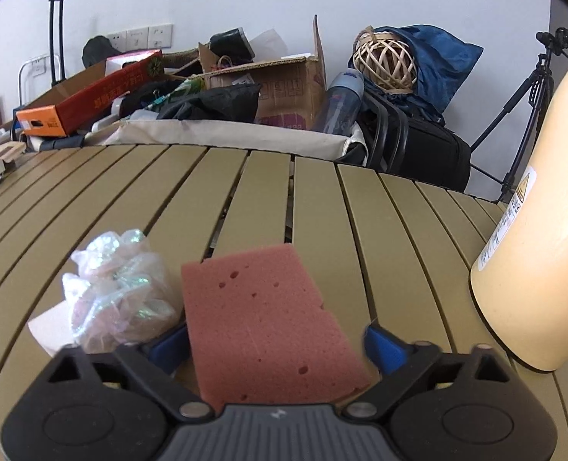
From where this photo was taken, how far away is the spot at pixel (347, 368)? 10.1 cm.
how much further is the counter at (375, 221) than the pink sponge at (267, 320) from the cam 15.5 cm.
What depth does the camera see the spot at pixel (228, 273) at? 13.9 cm.
